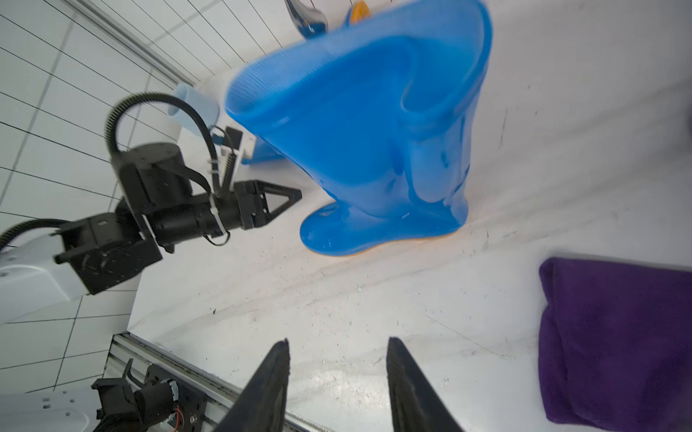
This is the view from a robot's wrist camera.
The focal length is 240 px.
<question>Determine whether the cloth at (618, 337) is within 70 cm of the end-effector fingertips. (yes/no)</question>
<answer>yes</answer>
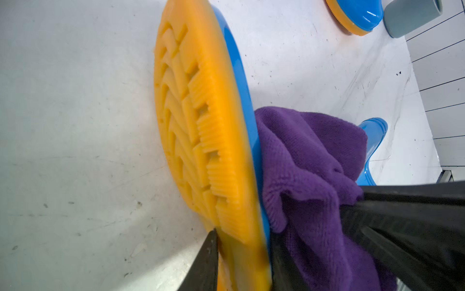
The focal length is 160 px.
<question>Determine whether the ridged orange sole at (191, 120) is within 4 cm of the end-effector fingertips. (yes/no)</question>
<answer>no</answer>
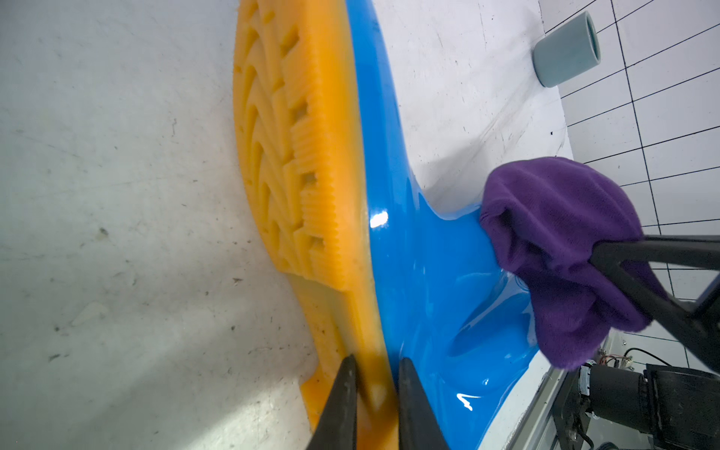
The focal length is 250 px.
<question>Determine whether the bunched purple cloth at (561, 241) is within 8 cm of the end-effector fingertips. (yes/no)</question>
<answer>no</answer>
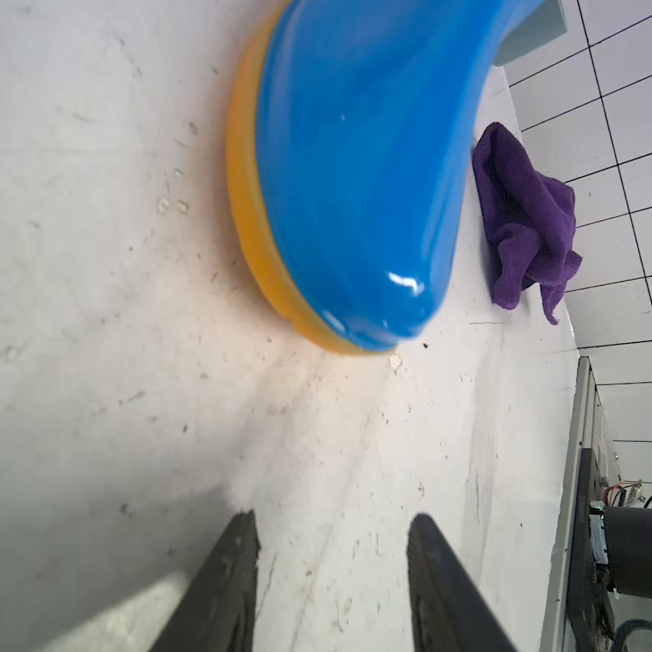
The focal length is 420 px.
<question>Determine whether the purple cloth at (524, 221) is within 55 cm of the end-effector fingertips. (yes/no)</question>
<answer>yes</answer>
